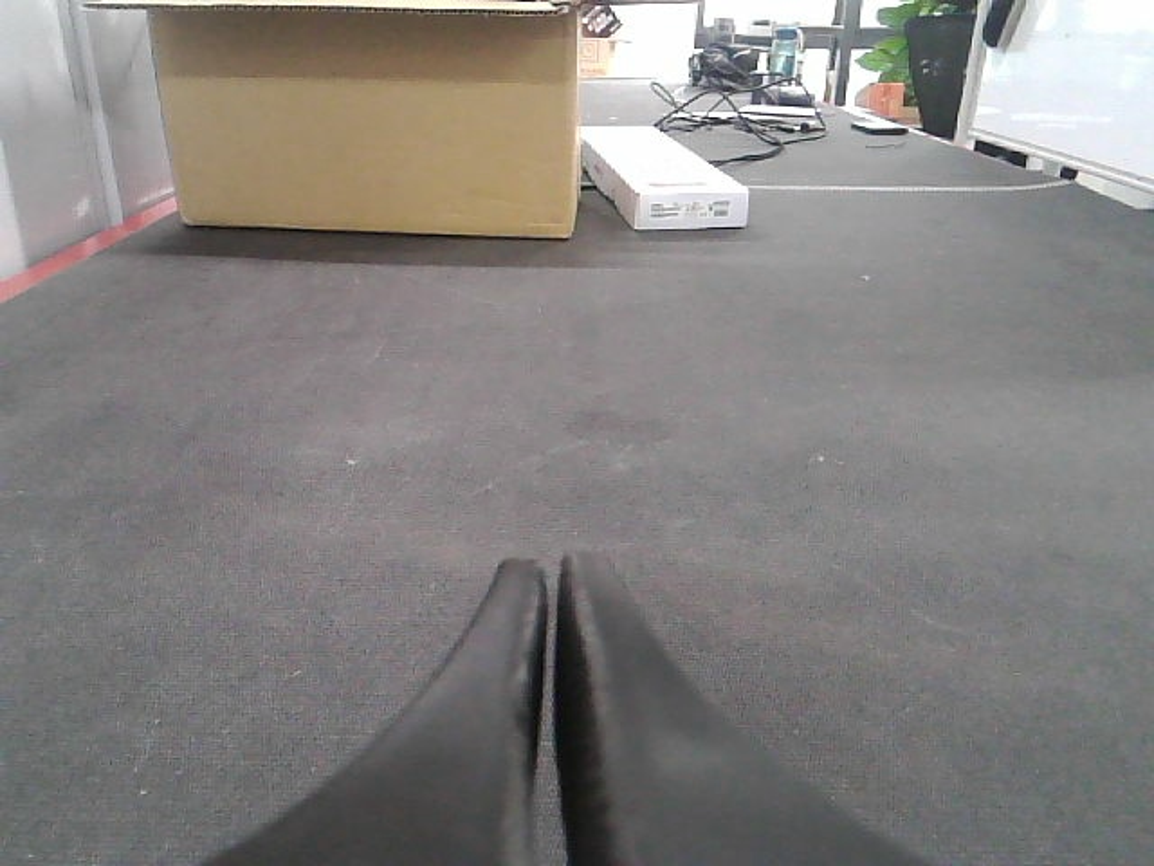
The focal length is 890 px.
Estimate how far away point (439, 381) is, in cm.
63.3
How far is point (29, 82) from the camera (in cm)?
98.5
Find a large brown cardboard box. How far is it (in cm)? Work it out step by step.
Location: (365, 118)
Edges: (163, 119), (577, 119)
Apparent size = 577 - 163 = 414 px
True size ~ 45.0 cm
Depth = focal length * true size / apparent size = 890 * 45.0 / 414 = 96.7 cm
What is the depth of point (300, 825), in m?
0.06
